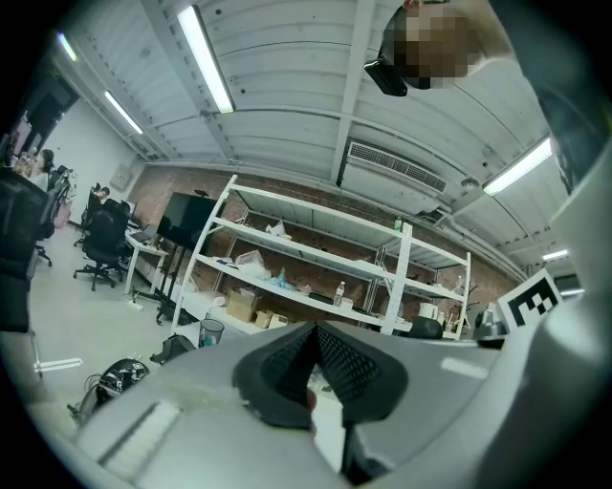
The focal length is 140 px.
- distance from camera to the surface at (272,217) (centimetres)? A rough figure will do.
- 190 centimetres
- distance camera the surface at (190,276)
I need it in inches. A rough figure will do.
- 47 inches
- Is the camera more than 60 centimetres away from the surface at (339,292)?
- yes
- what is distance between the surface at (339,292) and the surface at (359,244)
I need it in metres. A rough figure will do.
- 0.81 metres
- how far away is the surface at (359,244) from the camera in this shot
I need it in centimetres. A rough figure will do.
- 178 centimetres
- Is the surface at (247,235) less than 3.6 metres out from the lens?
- yes
